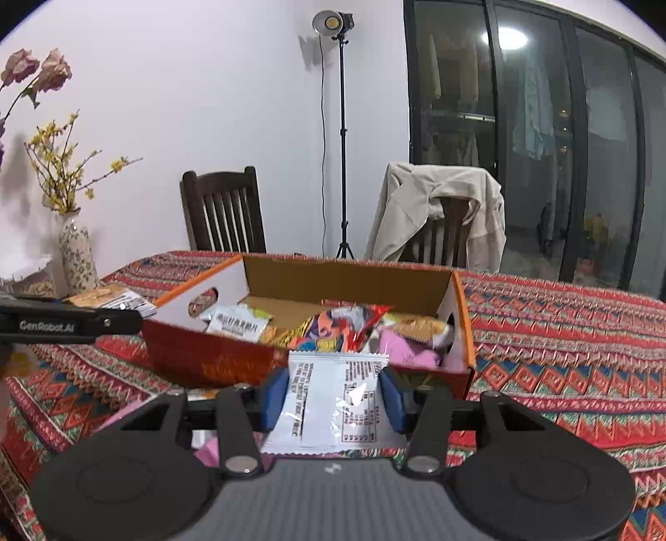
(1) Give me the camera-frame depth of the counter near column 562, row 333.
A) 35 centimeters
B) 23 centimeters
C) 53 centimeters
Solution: A)
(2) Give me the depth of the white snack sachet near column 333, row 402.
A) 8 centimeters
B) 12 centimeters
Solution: B)
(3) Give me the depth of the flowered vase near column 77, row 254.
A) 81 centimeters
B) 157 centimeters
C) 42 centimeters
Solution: C)
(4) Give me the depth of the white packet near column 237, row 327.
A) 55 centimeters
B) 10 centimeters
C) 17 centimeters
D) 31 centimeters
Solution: D)
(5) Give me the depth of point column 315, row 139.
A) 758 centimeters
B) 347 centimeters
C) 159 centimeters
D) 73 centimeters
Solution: C)
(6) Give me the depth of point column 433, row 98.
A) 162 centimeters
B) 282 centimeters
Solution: A)
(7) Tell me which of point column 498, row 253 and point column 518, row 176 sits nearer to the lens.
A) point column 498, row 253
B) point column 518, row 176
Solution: A)
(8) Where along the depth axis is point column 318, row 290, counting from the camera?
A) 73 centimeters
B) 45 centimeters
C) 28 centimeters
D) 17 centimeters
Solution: B)
